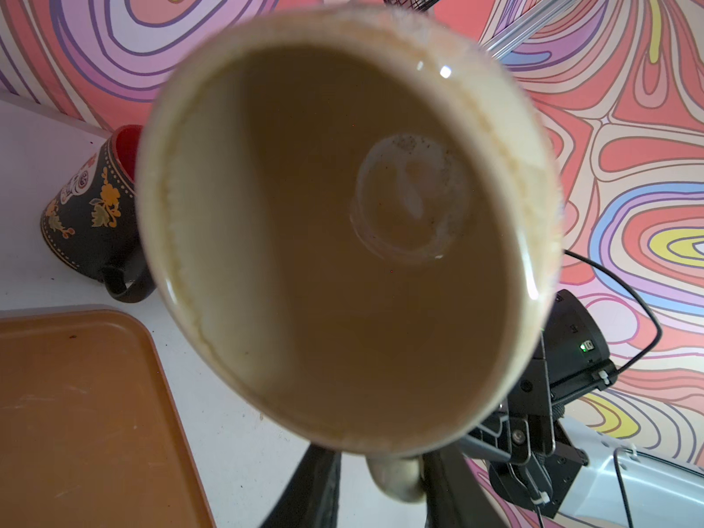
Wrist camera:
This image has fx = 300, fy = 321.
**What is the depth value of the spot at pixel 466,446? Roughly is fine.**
12 cm

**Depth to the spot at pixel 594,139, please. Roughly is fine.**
55 cm

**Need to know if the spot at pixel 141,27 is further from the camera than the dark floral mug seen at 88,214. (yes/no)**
yes

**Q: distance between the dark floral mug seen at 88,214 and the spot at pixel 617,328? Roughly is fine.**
79 cm

